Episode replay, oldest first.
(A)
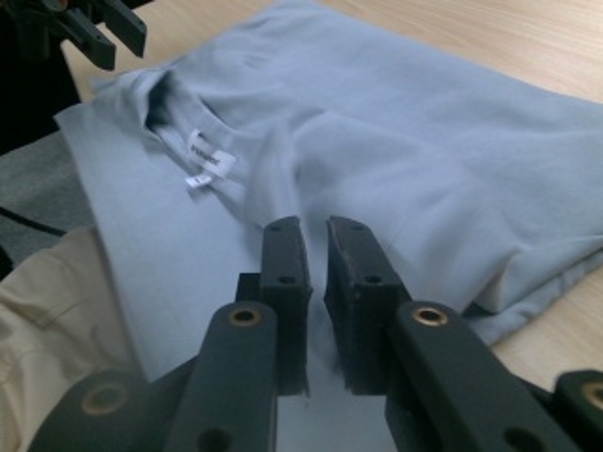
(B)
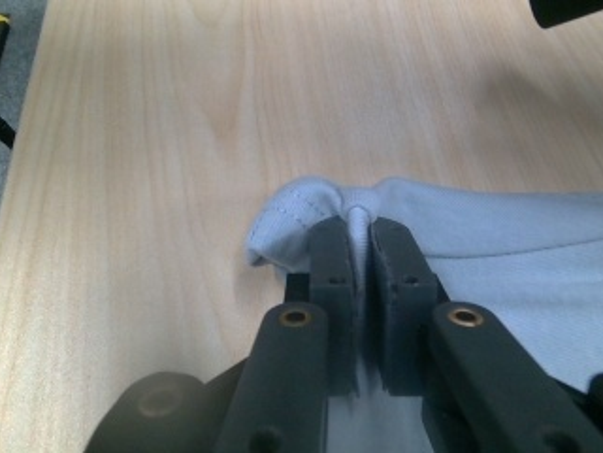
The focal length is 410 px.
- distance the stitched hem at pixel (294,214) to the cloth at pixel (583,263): 2.7 inches.
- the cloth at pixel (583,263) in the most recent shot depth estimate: 3.6 inches.
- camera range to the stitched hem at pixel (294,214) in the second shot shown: 4.0 inches.
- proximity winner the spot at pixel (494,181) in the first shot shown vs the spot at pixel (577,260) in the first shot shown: The spot at pixel (577,260) in the first shot shown.
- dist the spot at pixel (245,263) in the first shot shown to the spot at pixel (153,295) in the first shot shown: 1.9 inches.
